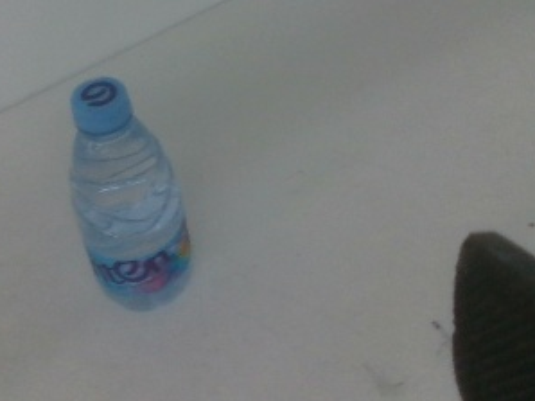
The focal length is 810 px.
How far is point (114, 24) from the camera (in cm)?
70.8
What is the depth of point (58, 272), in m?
0.54
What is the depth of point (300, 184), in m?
0.57
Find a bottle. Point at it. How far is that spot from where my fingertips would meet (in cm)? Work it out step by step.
Where the fingertips would meet: at (209, 303), depth ≈ 11.9 cm
Bottle: at (122, 187), depth ≈ 43.3 cm
Forward = object depth − fingertip depth = 43.3 − 11.9 = 31.4 cm
Right of the fingertips ≈ -3.6 cm
Down from the fingertips ≈ 2.1 cm
Distance = √(forward² + right² + down²) = √(31.4² + (-3.6)² + 2.1²) = 31.7 cm
